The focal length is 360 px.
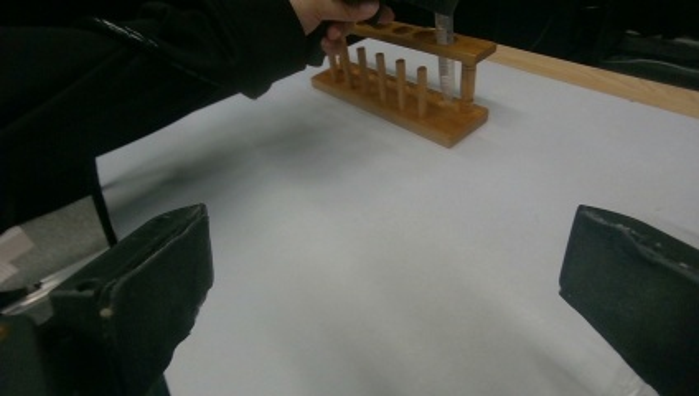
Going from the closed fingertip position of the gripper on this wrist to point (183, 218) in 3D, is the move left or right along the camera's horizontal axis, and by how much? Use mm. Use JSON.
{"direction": "left", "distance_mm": 45}

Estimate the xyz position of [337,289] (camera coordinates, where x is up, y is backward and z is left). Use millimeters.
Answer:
(-68, -264, 9)

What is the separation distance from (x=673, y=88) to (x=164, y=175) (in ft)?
1.979

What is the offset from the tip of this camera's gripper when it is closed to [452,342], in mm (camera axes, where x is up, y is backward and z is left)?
(-85, -112, -56)

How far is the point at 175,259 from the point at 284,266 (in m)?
0.220

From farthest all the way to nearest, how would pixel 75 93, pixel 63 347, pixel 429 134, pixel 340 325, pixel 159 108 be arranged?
pixel 429 134 > pixel 159 108 > pixel 75 93 > pixel 340 325 > pixel 63 347

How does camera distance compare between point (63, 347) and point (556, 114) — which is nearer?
point (63, 347)

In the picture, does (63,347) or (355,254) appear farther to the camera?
(355,254)

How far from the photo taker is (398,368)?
217 millimetres

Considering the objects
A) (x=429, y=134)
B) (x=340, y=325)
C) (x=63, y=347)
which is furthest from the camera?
(x=429, y=134)

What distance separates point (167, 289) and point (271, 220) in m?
0.261

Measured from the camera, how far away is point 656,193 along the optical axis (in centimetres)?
28.7

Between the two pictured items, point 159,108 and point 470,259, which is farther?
point 159,108

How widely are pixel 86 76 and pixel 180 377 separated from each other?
226mm

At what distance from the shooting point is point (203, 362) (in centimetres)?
23.6

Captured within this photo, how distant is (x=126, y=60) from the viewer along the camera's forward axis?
0.275m

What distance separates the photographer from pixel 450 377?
0.210 meters

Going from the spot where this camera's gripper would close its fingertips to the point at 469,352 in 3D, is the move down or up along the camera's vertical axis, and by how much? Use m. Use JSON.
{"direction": "down", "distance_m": 0.088}

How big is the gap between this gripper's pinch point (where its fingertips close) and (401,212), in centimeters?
20.4

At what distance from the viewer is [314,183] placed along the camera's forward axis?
0.356 metres

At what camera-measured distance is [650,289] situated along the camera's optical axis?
66mm

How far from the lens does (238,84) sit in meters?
0.306

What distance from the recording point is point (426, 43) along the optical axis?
36.0 cm

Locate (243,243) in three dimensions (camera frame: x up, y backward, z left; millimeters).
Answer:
(-40, -311, 92)

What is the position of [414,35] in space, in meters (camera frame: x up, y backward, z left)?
(0.173, -0.381, -0.070)

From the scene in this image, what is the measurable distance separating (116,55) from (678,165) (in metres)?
0.470

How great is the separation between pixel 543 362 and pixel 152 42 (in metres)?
0.345
